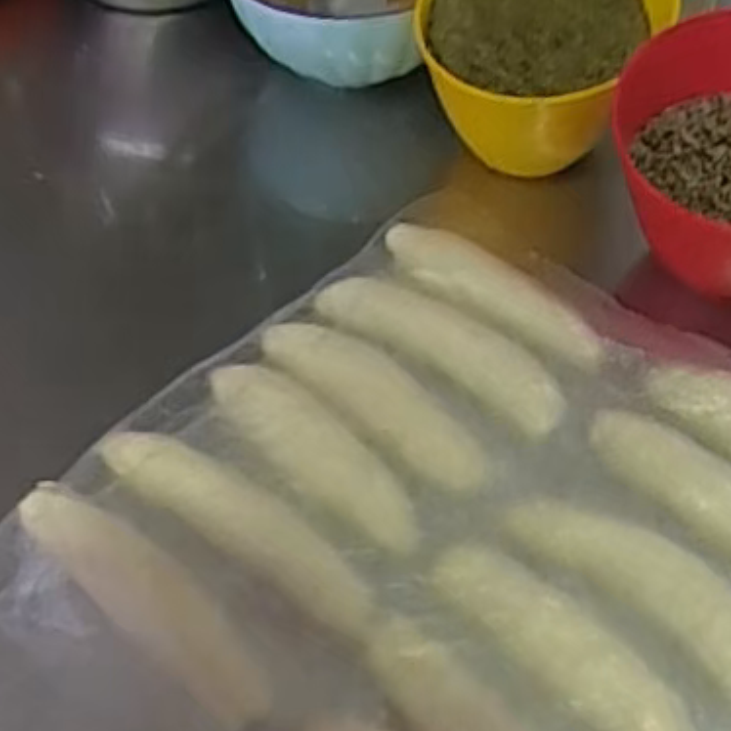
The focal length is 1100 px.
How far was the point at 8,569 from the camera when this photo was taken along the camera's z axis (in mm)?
554

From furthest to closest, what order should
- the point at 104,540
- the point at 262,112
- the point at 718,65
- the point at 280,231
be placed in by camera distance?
the point at 280,231 > the point at 262,112 > the point at 718,65 > the point at 104,540

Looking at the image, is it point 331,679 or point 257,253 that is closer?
point 331,679

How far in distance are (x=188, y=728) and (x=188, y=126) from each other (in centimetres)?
56.7

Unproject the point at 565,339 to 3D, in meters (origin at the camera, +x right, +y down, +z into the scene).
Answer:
(0.115, -0.015, 0.625)

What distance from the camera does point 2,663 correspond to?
1.686 feet

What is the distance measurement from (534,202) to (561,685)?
39.1 centimetres

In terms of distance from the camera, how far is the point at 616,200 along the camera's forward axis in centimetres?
75.2

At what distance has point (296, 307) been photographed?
0.66 metres

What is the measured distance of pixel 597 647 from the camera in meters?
0.49

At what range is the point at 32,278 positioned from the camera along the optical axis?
105.0cm

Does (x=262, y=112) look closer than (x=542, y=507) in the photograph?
No

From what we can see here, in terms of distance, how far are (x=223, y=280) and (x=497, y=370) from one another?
461 mm

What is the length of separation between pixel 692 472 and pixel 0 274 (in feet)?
2.38

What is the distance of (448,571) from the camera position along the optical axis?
0.53m

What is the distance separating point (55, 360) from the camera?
1115mm

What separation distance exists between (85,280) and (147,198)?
113 millimetres

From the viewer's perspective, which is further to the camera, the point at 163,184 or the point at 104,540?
the point at 163,184

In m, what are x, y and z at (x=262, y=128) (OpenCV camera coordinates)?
(-0.081, -0.189, 0.883)

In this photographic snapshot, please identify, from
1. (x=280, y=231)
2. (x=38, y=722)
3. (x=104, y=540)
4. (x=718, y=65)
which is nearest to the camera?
(x=38, y=722)

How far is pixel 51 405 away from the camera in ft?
3.79

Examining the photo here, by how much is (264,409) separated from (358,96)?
328 millimetres

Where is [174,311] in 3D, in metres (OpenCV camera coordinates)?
(-0.181, -0.051, 1.054)
